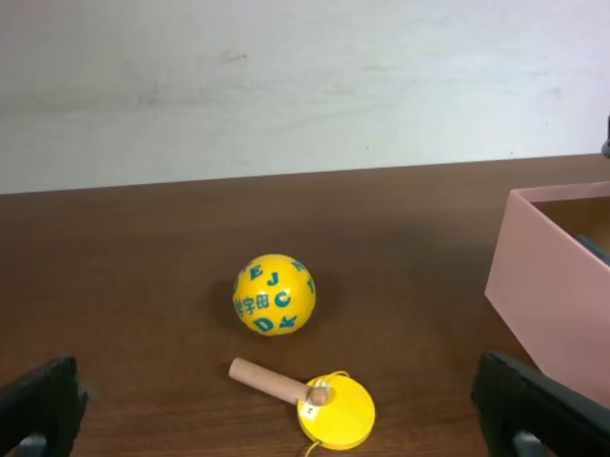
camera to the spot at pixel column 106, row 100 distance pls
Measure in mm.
The spot at pixel column 106, row 100 is at a depth of 553 mm.
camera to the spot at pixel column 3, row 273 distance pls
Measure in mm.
The spot at pixel column 3, row 273 is at a depth of 420 mm.
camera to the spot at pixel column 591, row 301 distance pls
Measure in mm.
The spot at pixel column 591, row 301 is at a depth of 248 mm.
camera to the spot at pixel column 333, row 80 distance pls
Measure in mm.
The spot at pixel column 333, row 80 is at a depth of 571 mm.
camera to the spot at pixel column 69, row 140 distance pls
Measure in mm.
The spot at pixel column 69, row 140 is at a depth of 574 mm.
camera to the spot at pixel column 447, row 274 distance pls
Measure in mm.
The spot at pixel column 447, row 274 is at a depth of 402 mm.
